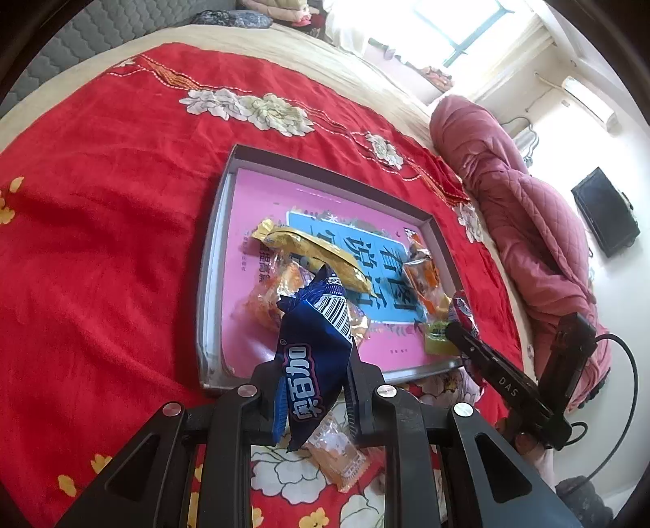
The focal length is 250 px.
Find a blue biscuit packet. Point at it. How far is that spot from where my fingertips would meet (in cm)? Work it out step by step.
Where the fingertips would meet: at (319, 343), depth: about 13.1 cm
Blue biscuit packet: at (315, 341), depth: about 9.9 cm
Forward = object depth - fingertip depth = 9.9 - 13.1 = -3.2 cm
Right of the fingertips: about -0.2 cm
Down from the fingertips: about -0.9 cm
Total distance = sqrt(forward^2 + right^2 + down^2) = sqrt((-3.2)^2 + (-0.2)^2 + (-0.9)^2) = 3.3 cm
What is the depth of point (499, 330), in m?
0.40
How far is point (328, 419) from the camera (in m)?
0.15
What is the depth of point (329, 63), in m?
0.69
